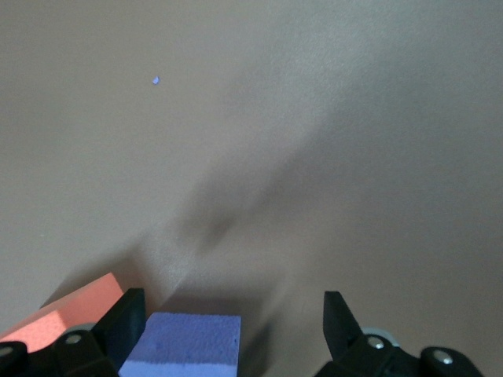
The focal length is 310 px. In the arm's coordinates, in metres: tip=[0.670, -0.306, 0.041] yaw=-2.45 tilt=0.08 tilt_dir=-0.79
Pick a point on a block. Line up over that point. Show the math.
Block: at (178, 345)
Where the gripper would land: (239, 281)
Error right in the picture ~ -0.031 m
Error up in the picture ~ -0.022 m
Picture right, in the arm's axes = (cos(yaw), sin(yaw)) = (cos(-2.45), sin(-2.45)) = (-0.770, -0.638)
Picture up, in the arm's axes = (-sin(yaw), cos(yaw)) = (0.638, -0.770)
Move = error right * picture right + error up * picture up = -0.031 * (-0.770, -0.638) + (-0.022) * (0.638, -0.770) = (0.010, 0.037) m
New position = tip + move = (0.670, -0.306) + (0.010, 0.037) = (0.680, -0.269) m
Distance to move = sqrt(0.010**2 + 0.037**2) = 0.038 m
Already lined up (within 0.02 m)? 0.038 >= 0.02, so no
